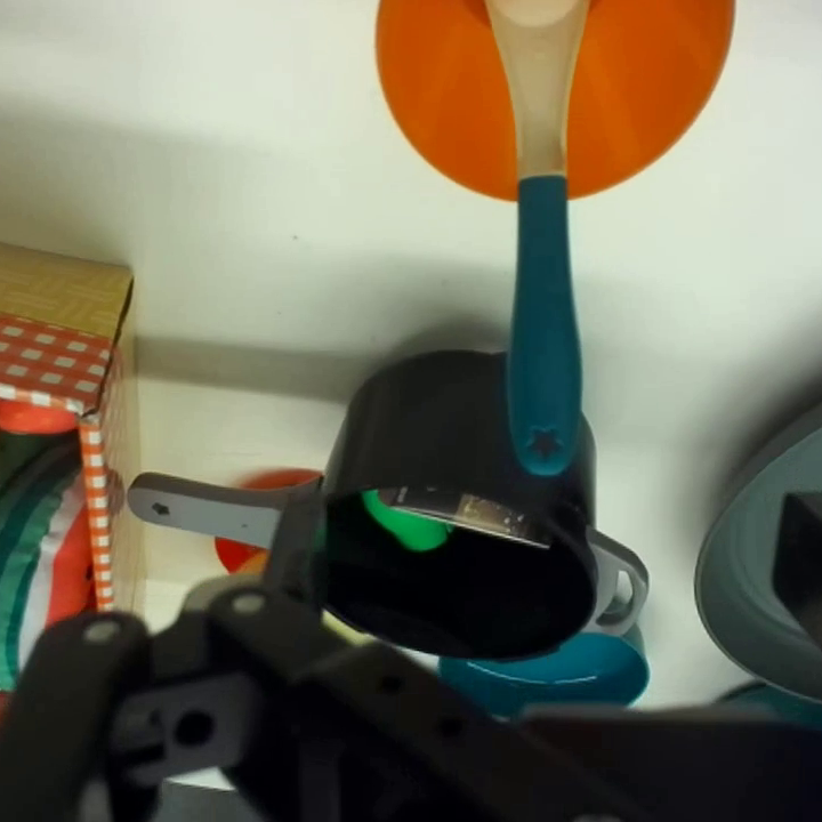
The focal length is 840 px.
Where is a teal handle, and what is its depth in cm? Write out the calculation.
Pixel: (545, 319)
Endpoints: (543, 177), (543, 475)
Apparent size = 475 - 177 = 298 px
Actual size ≈ 7.4 cm
Depth = focal length * actual size / apparent size = 840 * 7.4 / 298 = 20.9 cm
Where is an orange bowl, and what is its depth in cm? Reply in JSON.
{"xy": [441, 115], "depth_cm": 22.1}
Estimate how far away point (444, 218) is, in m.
0.308
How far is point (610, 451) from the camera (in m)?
0.381
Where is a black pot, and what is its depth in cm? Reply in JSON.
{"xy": [458, 418], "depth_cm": 30.9}
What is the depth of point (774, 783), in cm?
8.6
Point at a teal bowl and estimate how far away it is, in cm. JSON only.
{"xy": [565, 674], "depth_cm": 50.1}
